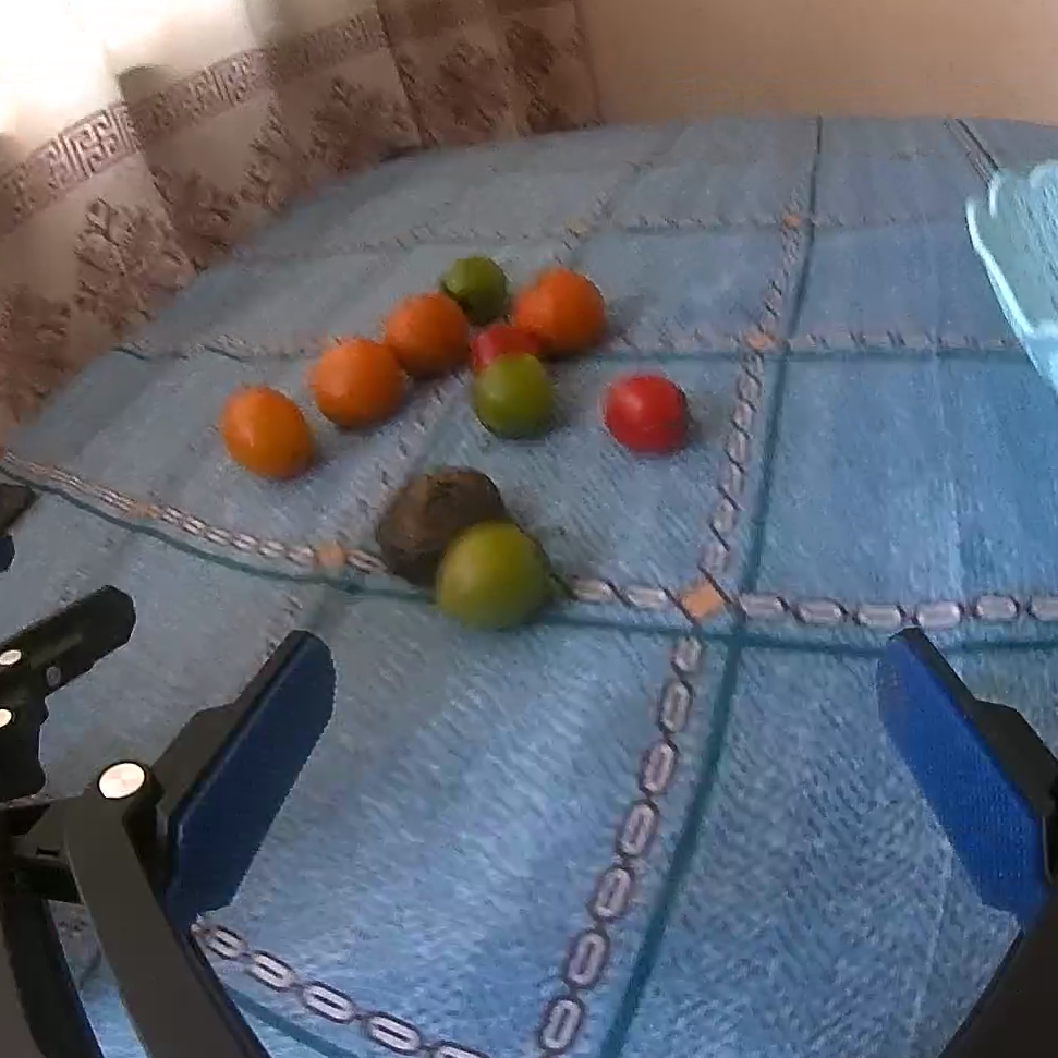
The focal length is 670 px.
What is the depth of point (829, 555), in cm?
17.9
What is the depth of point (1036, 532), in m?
0.162
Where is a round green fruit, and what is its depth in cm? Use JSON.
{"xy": [495, 579], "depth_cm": 17.3}
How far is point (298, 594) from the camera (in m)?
0.208
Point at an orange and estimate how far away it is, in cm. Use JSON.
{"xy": [355, 381], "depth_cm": 26.5}
